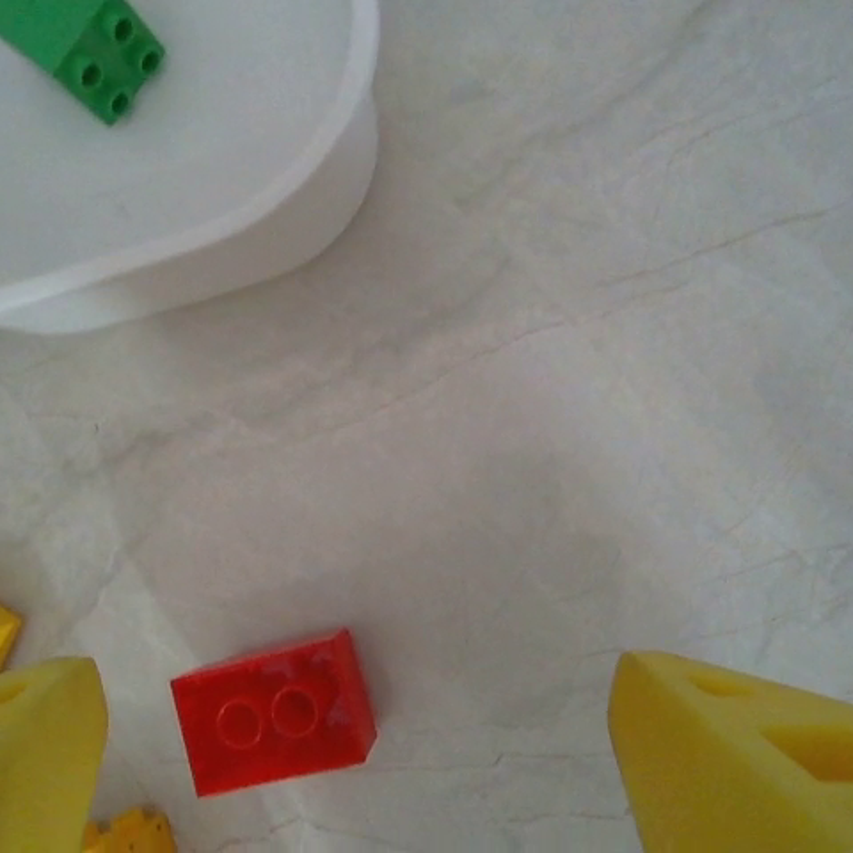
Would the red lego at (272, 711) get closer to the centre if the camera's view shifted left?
yes
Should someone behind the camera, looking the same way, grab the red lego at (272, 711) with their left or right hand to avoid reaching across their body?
left
